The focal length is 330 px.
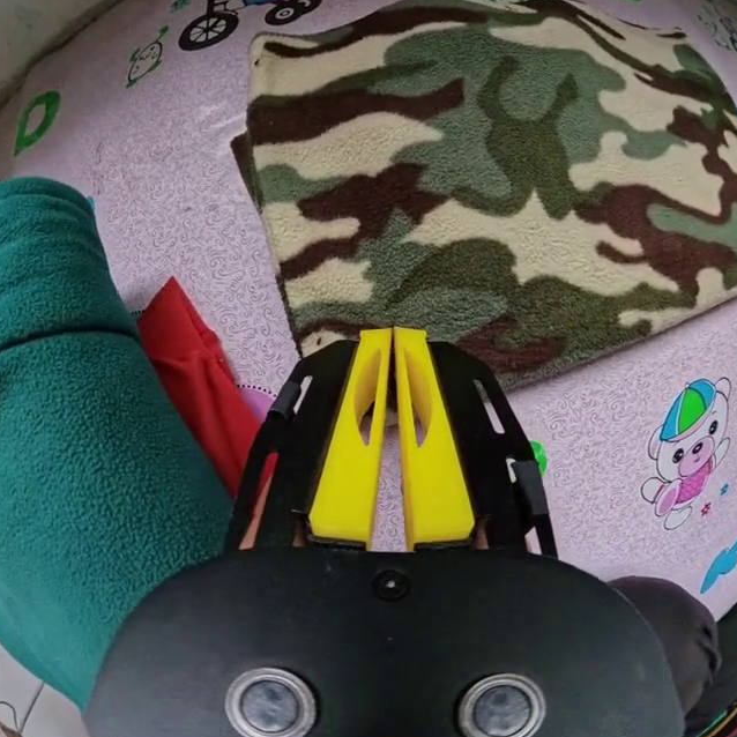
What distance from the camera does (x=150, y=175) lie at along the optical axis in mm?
230

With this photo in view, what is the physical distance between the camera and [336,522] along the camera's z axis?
0.219 feet

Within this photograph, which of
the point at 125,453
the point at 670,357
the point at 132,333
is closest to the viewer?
the point at 125,453

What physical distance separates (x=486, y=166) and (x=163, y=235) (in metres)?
0.27

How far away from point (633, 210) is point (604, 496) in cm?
24.3

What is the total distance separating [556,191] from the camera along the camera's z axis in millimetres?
176

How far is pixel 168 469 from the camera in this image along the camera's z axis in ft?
0.46

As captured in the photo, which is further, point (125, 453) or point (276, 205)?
point (276, 205)

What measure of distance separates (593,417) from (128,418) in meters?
0.32

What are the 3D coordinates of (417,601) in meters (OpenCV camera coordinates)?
(0.008, 0.040, 0.047)

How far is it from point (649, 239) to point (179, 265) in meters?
0.38

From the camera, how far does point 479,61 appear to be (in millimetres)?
162

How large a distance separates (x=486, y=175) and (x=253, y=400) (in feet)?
0.77

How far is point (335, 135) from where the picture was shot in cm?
18.2

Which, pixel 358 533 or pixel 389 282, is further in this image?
pixel 389 282

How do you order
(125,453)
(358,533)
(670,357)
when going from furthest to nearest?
(670,357) → (125,453) → (358,533)

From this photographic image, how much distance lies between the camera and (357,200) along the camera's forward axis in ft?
0.62

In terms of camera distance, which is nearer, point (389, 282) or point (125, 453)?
point (125, 453)

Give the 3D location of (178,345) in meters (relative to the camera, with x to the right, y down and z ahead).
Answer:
(-0.147, -0.015, 0.227)

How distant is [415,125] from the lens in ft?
0.58

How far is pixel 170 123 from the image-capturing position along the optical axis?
0.22 metres

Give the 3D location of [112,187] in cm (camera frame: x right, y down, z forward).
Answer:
(-26.3, -17.4, 23.6)

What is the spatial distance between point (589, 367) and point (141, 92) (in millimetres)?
518
